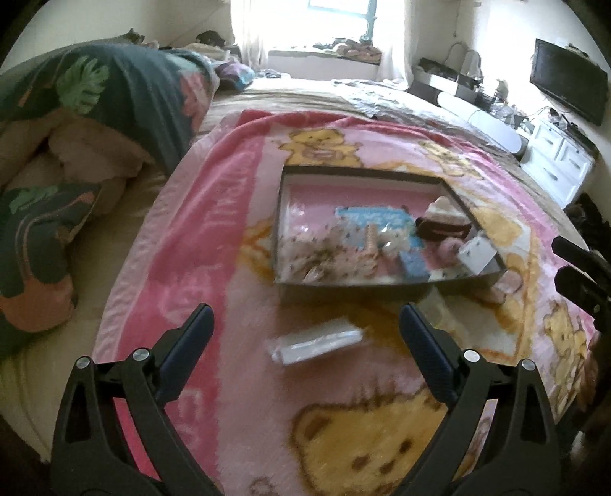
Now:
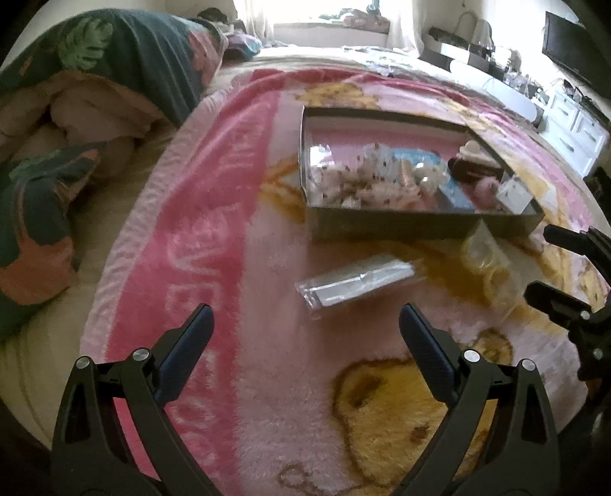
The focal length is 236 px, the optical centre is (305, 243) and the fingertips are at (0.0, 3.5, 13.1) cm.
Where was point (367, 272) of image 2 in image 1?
[322, 336]
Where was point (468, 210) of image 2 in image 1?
[422, 278]
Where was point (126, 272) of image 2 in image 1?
[124, 319]
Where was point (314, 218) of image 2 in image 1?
[281, 289]
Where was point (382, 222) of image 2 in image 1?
[341, 292]
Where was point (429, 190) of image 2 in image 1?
[390, 255]
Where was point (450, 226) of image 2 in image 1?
[405, 291]
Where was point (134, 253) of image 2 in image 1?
[130, 302]
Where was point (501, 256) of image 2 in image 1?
[450, 319]
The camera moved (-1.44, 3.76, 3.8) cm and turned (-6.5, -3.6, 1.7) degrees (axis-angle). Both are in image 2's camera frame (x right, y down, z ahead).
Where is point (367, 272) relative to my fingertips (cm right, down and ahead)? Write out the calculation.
In image 1: (322, 336)
Lens distortion: too large to triangulate
Depth by eye ≈ 16.5 cm
Right of the camera ≈ 4.5 cm
Down from the camera ≈ 2.1 cm
From the fingertips = (right, down, depth) − fingertips = (4.5, 2.1, 16.5) − (0.0, 3.5, 13.1) = (4.5, -1.4, 3.4) cm
Is that point where the fingertips would close? no
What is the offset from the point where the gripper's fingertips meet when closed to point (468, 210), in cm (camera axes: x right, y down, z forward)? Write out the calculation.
In image 1: (422, 278)
Lens distortion: too large to triangulate
Depth by eye ≈ 18.3 cm
Right of the camera ≈ 15.5 cm
Down from the camera ≈ -3.1 cm
From the fingertips = (right, down, depth) − fingertips = (15.5, -3.1, 18.3) − (0.0, 3.5, 13.1) = (15.5, -6.6, 5.2) cm
Is that point where the fingertips would close? no
